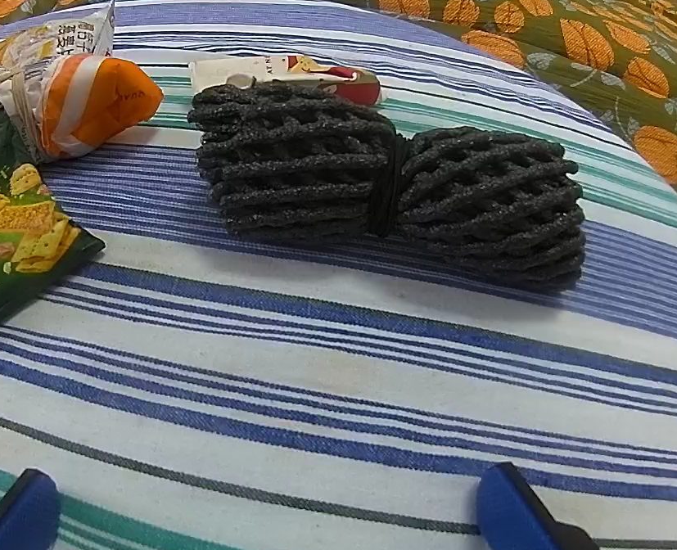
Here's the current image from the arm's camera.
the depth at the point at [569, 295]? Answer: 6.3 in.
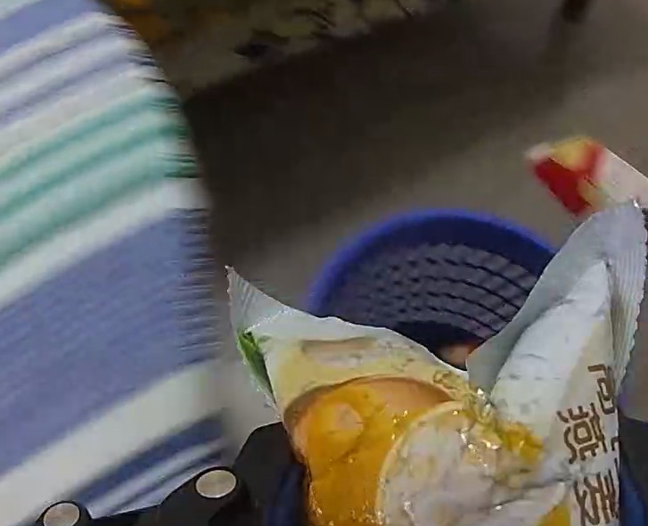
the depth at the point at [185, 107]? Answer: 33.7 in.
